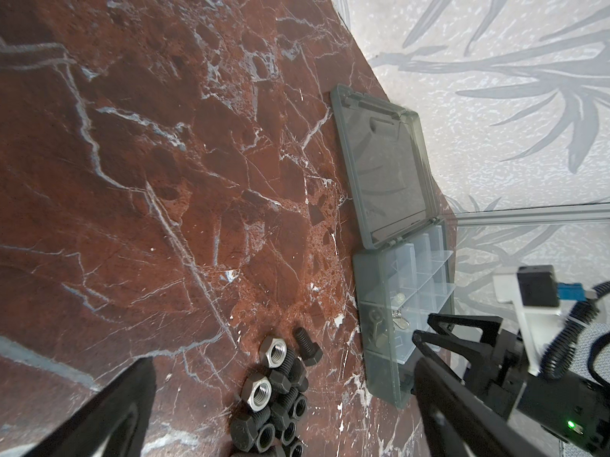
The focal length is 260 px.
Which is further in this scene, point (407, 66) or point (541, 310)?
point (407, 66)

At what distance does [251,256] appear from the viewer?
0.230 meters

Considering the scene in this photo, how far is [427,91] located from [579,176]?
1.404 ft

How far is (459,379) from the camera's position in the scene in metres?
0.301

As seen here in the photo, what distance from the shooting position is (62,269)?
0.133 m

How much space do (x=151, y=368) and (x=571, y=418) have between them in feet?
1.137

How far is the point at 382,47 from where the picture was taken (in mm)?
430

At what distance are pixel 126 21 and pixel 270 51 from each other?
0.134 m

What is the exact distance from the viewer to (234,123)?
0.724 ft

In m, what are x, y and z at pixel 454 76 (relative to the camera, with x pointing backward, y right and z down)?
(-0.458, 0.255, -0.244)

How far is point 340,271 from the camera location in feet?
1.110

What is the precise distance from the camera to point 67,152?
0.136 meters

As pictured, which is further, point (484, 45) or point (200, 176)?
point (484, 45)

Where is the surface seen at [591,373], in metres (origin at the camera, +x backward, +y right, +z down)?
(-0.260, 0.268, 0.128)

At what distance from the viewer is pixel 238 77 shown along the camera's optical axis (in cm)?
22.6

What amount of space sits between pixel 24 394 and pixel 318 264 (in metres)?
0.244

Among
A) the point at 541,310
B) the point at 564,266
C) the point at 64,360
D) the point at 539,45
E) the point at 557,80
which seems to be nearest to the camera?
the point at 64,360

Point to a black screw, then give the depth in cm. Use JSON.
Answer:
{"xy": [306, 347], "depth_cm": 26.4}
